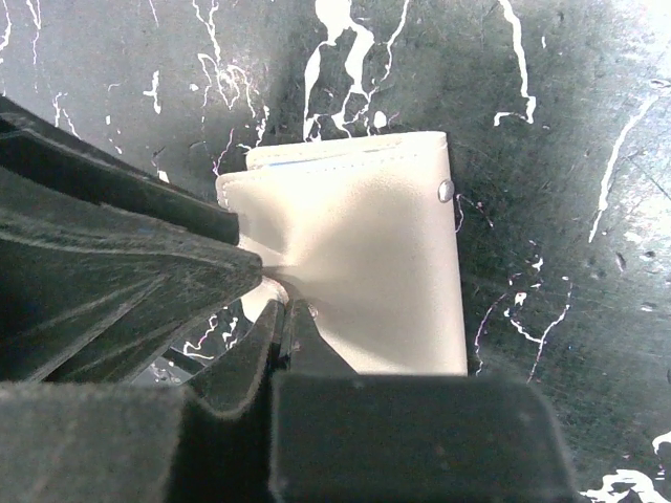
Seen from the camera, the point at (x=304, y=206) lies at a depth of 14.6 centimeters.
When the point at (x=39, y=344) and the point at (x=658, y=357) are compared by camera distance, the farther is the point at (x=658, y=357).
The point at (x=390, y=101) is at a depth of 14.1 centimeters.
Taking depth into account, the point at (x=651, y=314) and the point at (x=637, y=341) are 1.0 centimeters apart.
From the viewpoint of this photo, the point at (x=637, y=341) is 14.2 centimeters away.
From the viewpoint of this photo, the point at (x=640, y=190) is 12.6 centimeters away.
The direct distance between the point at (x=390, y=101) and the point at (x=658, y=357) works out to 11.3 centimeters.
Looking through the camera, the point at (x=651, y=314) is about 13.8 centimeters away.
